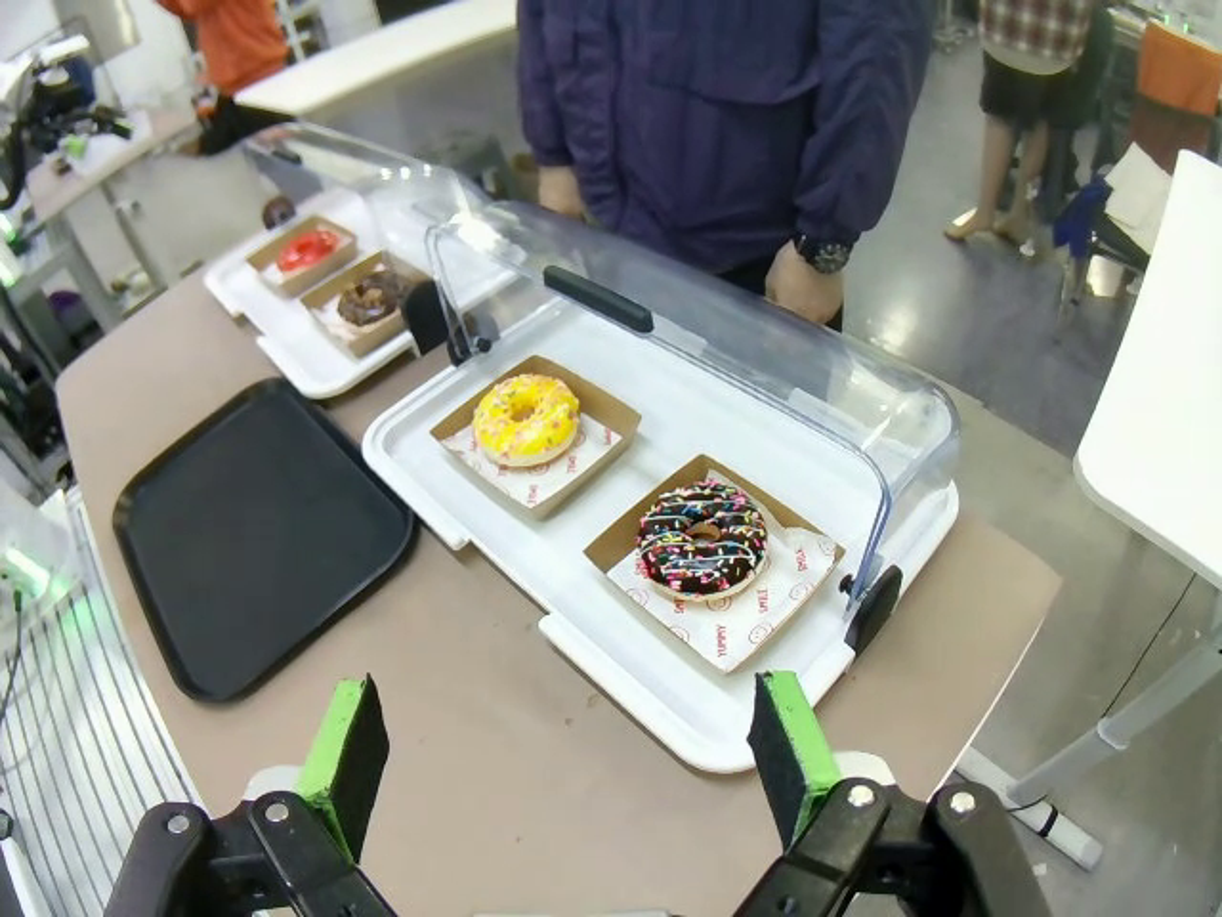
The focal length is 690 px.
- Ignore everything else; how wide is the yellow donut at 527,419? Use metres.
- 0.091 metres
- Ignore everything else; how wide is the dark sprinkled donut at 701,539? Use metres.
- 0.091 metres
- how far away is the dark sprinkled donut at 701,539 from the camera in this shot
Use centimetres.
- 47.8 centimetres
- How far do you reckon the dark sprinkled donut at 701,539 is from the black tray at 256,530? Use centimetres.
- 41.2 centimetres
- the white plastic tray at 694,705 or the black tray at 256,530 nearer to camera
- The white plastic tray
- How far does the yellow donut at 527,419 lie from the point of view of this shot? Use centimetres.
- 58.5 centimetres
